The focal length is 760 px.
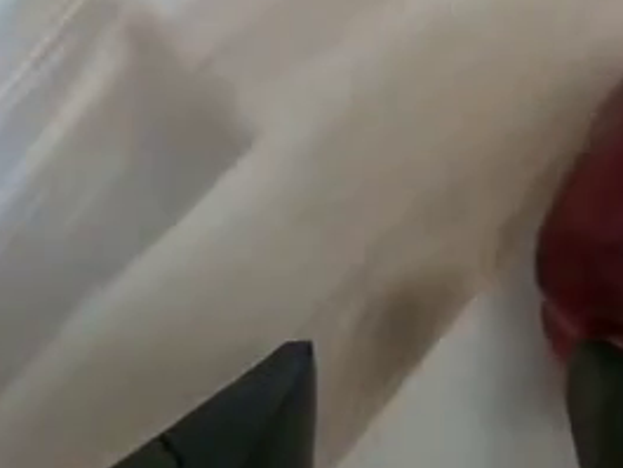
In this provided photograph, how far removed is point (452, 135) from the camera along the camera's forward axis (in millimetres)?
133

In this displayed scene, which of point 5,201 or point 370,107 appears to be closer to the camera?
point 5,201

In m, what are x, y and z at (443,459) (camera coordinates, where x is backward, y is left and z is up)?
(-0.126, -0.022, -0.038)

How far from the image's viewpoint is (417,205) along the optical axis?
0.424ft

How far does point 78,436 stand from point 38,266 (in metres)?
0.02

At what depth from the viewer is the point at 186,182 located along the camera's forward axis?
11.7 cm

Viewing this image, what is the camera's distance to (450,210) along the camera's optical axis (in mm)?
131

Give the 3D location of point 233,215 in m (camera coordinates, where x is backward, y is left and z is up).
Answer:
(-0.118, 0.012, 0.003)

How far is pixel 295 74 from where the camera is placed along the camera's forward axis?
12.5 cm

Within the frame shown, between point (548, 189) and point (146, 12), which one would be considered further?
point (548, 189)

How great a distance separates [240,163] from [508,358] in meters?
0.06

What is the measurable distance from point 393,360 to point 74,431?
1.96 inches

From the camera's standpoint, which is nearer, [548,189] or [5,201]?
[5,201]

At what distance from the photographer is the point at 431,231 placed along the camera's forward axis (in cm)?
13.0

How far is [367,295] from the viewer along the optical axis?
124 mm

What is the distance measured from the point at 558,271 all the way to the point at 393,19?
0.05m

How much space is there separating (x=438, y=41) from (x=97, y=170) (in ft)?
0.21

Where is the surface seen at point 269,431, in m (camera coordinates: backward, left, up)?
(-0.078, 0.004, -0.020)

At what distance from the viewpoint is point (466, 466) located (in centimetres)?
12.7

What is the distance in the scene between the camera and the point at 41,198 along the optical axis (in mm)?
110

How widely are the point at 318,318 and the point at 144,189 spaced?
3.3 centimetres
